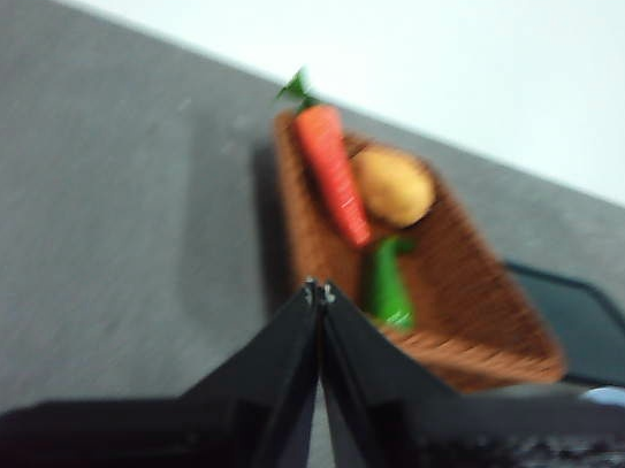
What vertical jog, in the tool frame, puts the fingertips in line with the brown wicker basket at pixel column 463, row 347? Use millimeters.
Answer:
129 mm down
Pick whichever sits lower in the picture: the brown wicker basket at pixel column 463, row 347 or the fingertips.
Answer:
the brown wicker basket at pixel column 463, row 347
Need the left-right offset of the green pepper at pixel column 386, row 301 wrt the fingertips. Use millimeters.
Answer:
46 mm right
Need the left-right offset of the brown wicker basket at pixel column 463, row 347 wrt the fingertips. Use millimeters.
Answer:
88 mm right
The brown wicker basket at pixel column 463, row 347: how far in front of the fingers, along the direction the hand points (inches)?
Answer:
6.0 in
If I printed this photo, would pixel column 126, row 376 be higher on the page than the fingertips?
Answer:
no
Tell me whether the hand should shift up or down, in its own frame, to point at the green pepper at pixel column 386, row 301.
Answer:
down
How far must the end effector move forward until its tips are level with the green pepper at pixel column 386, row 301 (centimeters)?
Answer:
19.6 cm
